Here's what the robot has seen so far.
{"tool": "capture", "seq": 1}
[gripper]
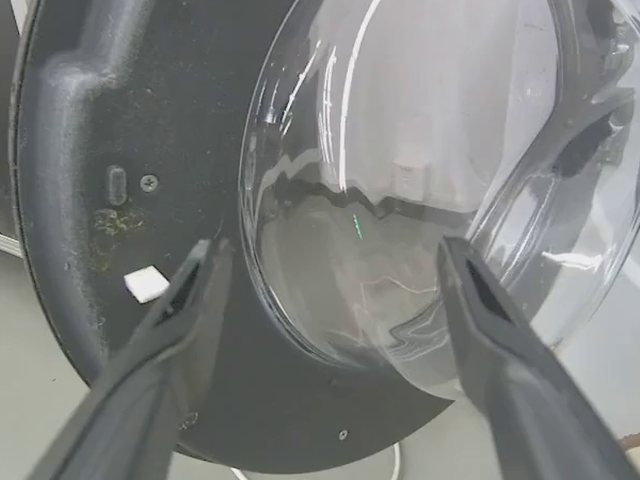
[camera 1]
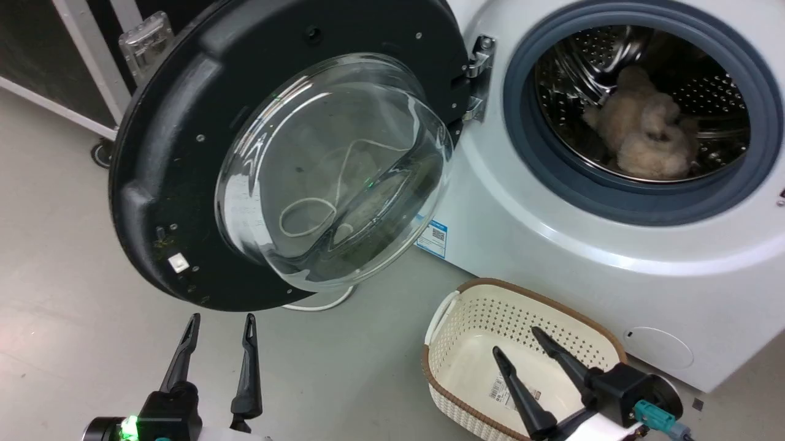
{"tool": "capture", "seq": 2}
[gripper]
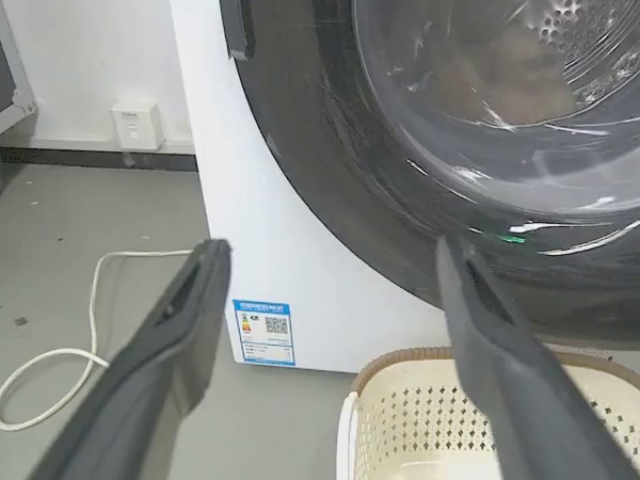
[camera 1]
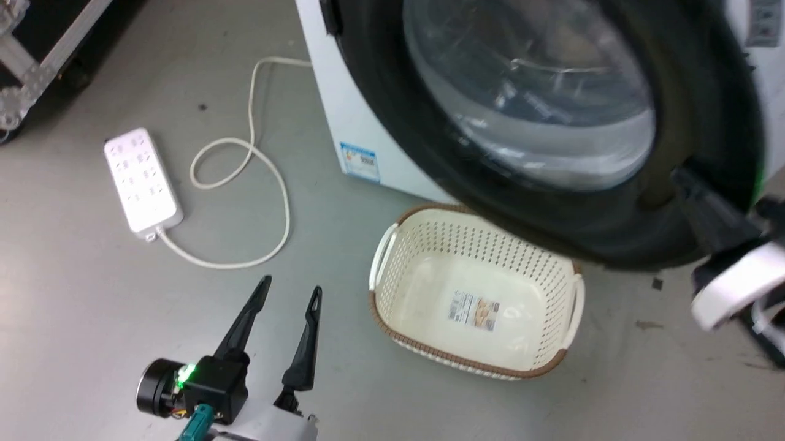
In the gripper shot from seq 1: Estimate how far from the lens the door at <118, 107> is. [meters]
about 0.21 metres
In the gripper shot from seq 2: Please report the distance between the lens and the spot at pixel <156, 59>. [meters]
about 1.07 metres
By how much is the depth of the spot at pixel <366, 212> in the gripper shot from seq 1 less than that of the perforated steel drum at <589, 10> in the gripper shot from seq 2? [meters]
0.14 metres
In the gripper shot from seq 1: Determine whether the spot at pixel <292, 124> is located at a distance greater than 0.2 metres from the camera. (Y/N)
Y
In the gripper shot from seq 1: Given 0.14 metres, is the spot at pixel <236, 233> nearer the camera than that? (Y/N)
N
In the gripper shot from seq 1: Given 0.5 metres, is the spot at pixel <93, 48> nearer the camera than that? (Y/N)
Y
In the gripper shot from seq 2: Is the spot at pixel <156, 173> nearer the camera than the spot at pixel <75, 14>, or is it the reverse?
the spot at pixel <75, 14>
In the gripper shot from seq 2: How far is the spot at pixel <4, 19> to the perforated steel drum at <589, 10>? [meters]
about 1.11 metres
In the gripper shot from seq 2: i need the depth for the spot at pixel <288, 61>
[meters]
about 0.42 metres
